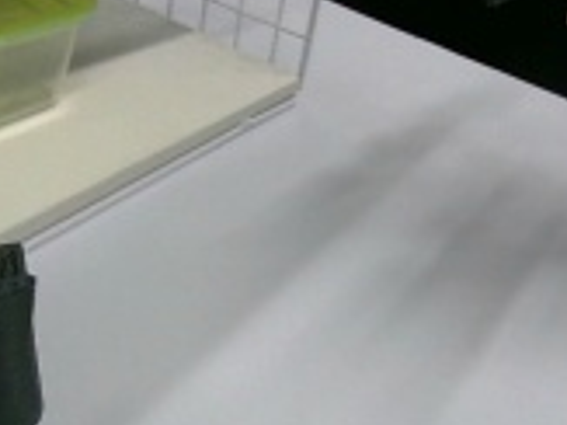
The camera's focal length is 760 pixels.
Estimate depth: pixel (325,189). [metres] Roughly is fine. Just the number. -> 0.38
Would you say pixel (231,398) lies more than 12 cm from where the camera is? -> Yes.
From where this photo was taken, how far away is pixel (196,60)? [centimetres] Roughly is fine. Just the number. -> 44
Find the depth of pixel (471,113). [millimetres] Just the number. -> 494
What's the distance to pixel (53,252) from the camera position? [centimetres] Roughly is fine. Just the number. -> 30
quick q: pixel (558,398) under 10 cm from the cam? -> No.
